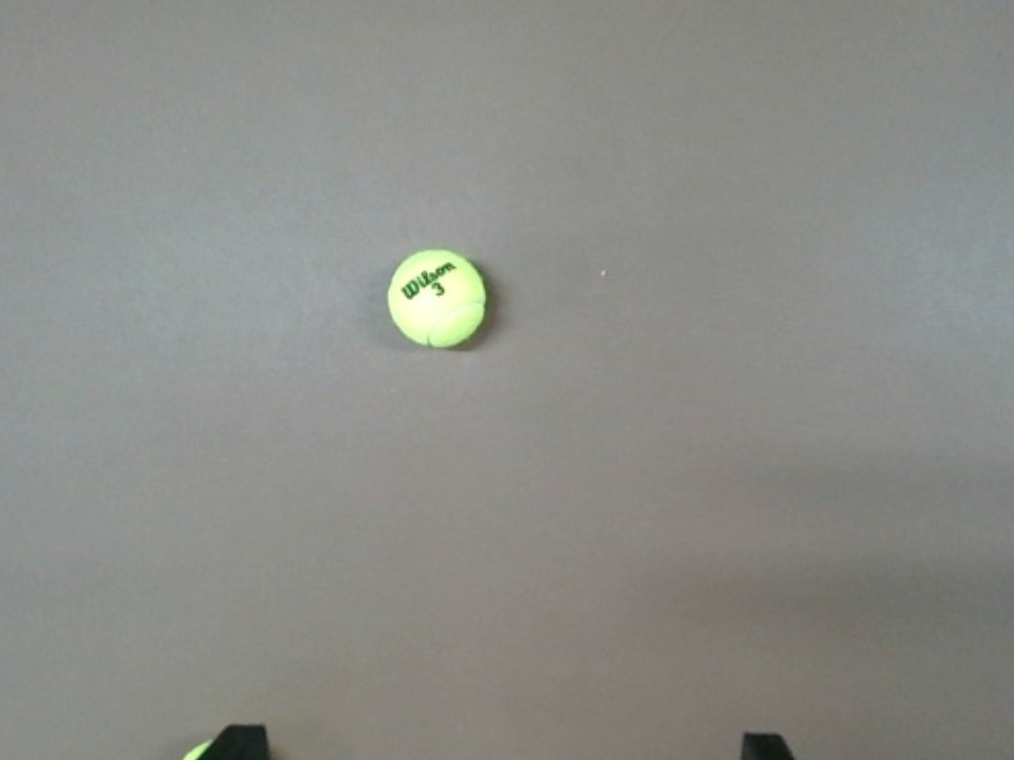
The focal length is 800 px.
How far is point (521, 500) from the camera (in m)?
0.630
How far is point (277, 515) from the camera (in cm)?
63.7
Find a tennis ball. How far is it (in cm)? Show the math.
Position in the image: (436, 290)
Edges: (389, 298), (484, 298)
Apparent size = 484 - 389 = 95 px
Actual size ≈ 6.6 cm
Distance from the camera = focal length * actual size / apparent size = 800 * 6.6 / 95 = 55.6 cm
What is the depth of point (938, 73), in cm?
57.7
